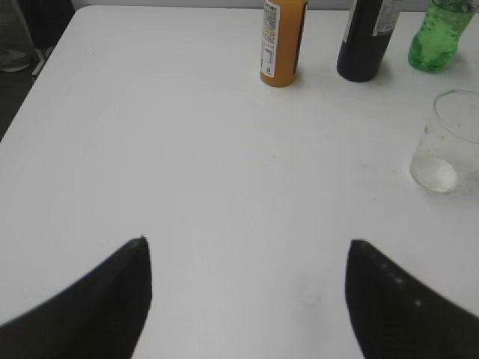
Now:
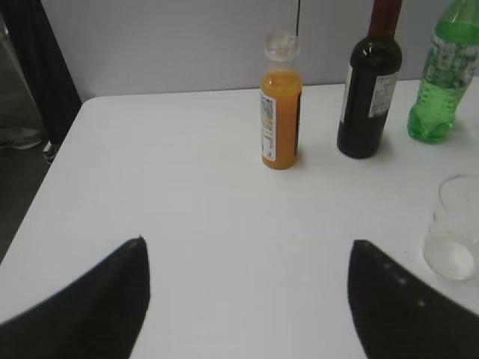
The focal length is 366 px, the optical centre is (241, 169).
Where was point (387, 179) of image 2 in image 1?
[383, 102]
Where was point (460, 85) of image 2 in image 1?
[468, 10]
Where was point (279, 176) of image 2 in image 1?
[278, 94]
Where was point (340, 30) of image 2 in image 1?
out of view
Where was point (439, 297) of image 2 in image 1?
on the gripper
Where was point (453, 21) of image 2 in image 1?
out of view
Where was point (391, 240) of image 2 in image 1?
[380, 157]
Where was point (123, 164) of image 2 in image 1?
[119, 71]
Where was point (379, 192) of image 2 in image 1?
[373, 114]
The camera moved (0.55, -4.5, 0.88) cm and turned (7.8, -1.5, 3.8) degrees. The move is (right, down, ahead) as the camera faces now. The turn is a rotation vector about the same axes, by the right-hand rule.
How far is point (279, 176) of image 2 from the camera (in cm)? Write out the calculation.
Match in image 1: (278, 94)
Lens distortion: small
Without the rotation = (278, 94) rotated by (-7.8, 1.5, -3.8) degrees = (284, 142)
Disparity in y = 142 − 176 = -34 px
Pixels from centre = 142 − 169 = -27 px
Depth = (focal length × move down − pixels from centre × move ahead) / disparity = (366 × (-4.5) − (-27) × 0.88) / (-34) = (-1647 − (-23.76)) / (-34) = -1623.24 / (-34) = 47.7 cm
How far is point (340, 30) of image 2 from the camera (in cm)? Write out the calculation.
Match in image 1: out of view, so can't triangulate
Estimated depth ≈ 59.9 cm
